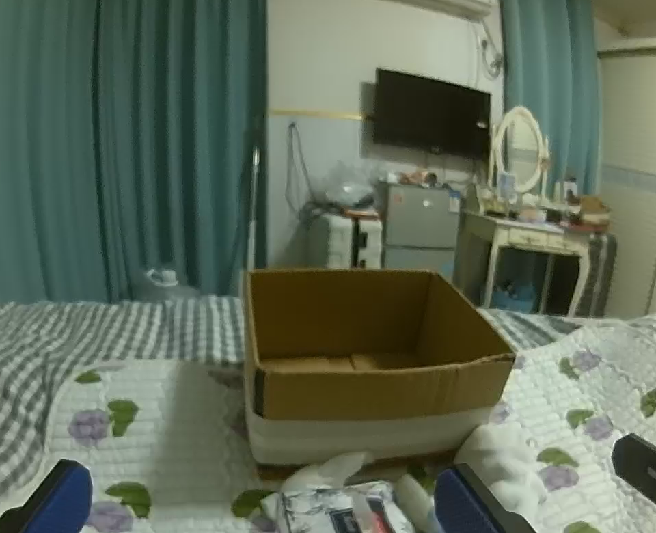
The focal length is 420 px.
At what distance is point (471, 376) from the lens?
0.977ft

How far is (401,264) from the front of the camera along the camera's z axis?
196.9 centimetres

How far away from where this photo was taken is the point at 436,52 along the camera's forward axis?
2.13 metres

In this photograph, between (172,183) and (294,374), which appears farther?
(172,183)

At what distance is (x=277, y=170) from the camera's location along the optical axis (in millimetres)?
2134

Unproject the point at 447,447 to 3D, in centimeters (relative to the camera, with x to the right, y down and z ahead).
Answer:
(10.6, 14.6, 32.2)

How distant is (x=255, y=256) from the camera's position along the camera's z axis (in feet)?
7.22

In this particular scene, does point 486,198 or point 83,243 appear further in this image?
point 486,198

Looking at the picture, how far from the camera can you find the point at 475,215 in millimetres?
2157

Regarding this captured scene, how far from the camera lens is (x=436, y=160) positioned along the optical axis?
2.25 meters

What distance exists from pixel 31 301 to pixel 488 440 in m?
1.44

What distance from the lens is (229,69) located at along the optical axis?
1.99m

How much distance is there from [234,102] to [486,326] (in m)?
2.01

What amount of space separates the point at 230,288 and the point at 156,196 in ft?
2.10

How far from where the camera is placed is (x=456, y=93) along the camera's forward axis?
2.15 m

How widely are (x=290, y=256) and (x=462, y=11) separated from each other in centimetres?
179.5

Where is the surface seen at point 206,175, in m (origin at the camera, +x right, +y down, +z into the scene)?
(-0.610, -0.483, 2.088)

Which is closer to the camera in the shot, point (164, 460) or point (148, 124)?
point (164, 460)

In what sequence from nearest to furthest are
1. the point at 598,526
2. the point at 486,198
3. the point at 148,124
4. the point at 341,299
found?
the point at 598,526, the point at 341,299, the point at 148,124, the point at 486,198

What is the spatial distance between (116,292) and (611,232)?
287.0 centimetres

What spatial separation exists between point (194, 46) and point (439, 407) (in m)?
2.17

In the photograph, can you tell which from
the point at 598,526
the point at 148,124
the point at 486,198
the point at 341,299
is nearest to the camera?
the point at 598,526

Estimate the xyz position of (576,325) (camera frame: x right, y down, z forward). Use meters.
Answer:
(0.404, 0.073, 0.592)
